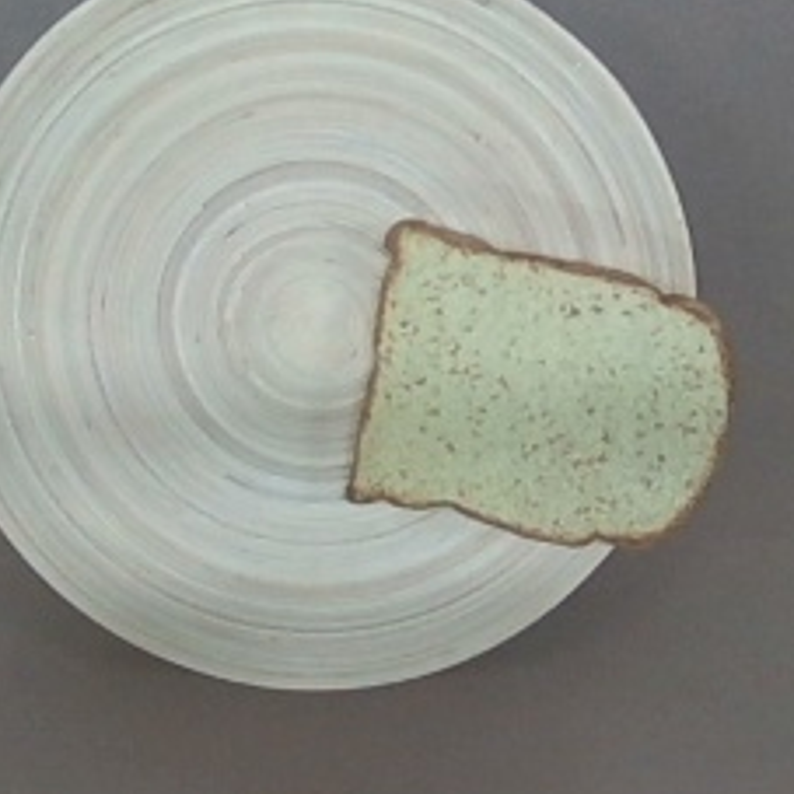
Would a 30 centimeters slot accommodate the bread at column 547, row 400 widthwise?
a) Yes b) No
a
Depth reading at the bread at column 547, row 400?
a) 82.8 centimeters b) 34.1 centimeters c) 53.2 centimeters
c
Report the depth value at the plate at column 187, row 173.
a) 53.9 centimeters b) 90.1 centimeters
a
